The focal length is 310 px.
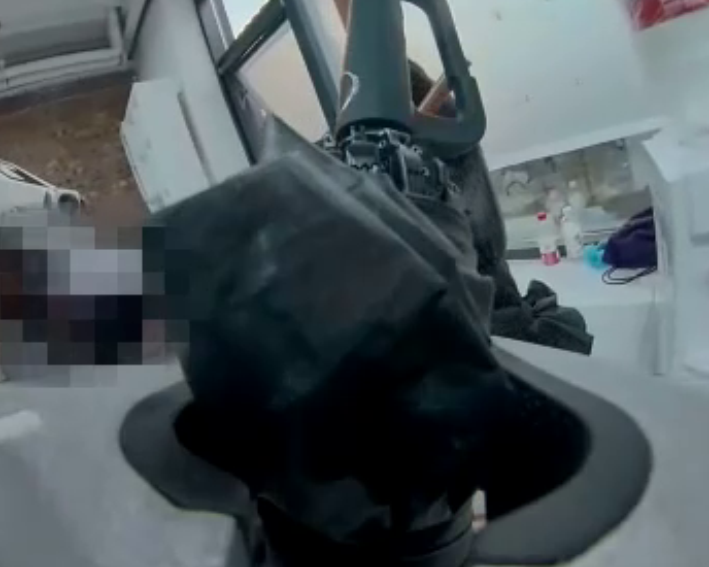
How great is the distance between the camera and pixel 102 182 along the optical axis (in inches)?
89.02

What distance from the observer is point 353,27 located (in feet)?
0.325

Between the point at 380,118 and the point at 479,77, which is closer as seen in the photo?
the point at 380,118

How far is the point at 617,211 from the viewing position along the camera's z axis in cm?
95.4

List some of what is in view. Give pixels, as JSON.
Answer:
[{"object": "umbrella", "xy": [328, 324]}]

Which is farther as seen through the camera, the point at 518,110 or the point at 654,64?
the point at 518,110

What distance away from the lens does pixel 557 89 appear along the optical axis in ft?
2.498

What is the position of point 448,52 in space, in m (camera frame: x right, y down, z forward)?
(0.042, -0.103, 0.110)

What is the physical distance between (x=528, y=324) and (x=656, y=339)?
803 mm

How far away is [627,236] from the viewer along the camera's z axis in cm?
77.4

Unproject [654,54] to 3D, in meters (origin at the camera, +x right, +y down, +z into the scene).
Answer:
(0.484, -0.326, 0.271)

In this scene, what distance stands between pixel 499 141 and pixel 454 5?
0.552 metres

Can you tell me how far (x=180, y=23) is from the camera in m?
1.519

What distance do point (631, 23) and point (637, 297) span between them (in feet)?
2.414

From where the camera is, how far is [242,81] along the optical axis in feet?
5.949

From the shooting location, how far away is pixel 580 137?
81.0 centimetres

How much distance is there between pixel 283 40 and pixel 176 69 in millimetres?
844

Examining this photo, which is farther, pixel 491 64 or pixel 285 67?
pixel 285 67
